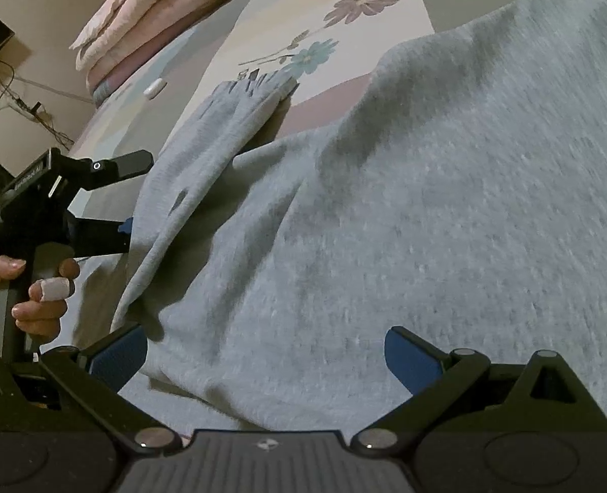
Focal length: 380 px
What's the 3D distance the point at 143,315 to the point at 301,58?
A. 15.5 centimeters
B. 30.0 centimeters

B.

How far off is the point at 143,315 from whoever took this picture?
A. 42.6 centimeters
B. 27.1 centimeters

B.

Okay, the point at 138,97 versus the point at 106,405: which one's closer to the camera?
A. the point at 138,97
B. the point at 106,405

B.

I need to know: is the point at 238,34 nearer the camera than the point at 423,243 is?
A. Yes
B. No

B.

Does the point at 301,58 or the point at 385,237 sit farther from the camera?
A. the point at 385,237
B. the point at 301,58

B.

